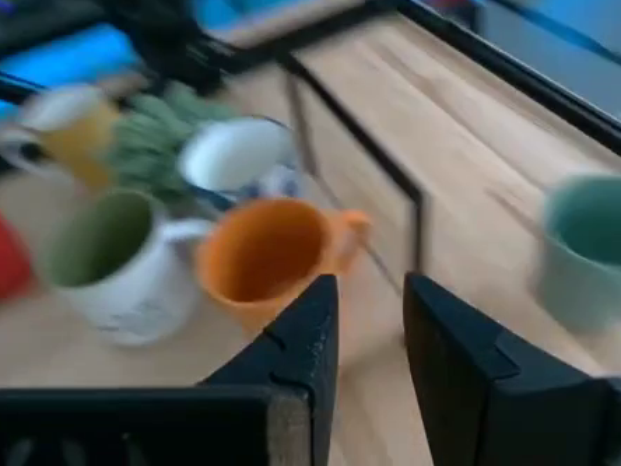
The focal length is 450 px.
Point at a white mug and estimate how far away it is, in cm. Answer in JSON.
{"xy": [101, 262], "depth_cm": 37.4}
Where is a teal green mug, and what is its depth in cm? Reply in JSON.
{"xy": [614, 219], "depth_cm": 34.4}
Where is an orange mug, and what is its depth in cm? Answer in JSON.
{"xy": [279, 242], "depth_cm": 33.2}
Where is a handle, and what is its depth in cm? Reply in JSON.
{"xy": [353, 221], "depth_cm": 31.2}
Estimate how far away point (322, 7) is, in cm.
80.0
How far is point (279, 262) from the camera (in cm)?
34.5
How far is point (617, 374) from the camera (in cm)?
33.4
